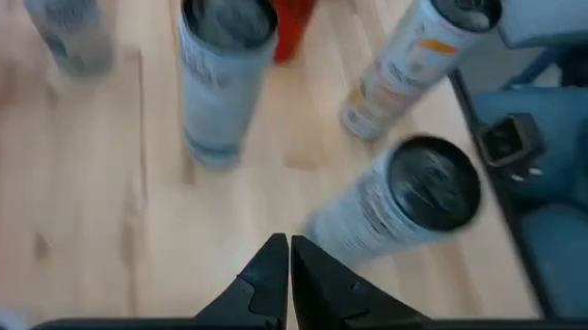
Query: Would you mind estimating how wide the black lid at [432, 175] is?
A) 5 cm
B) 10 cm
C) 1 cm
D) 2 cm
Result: A) 5 cm
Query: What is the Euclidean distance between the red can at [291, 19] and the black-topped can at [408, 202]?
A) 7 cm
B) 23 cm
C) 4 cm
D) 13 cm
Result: B) 23 cm
